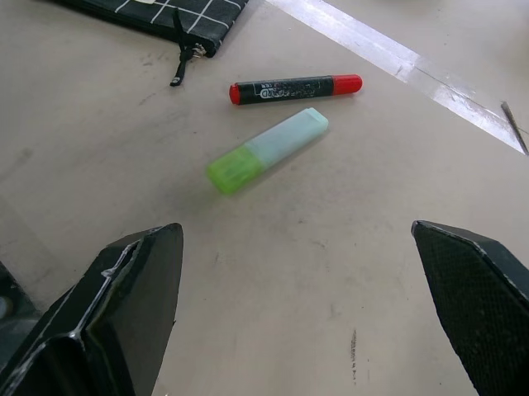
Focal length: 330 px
open gripper how much for the stubby pale translucent-green highlighter? Answer: 25 mm
From this photo, how wide is the red marker? Answer: 16 mm
Roughly how long would you say the red marker is? Answer: 117 mm
What distance separates the stubby pale translucent-green highlighter from the camera? Answer: 232 mm
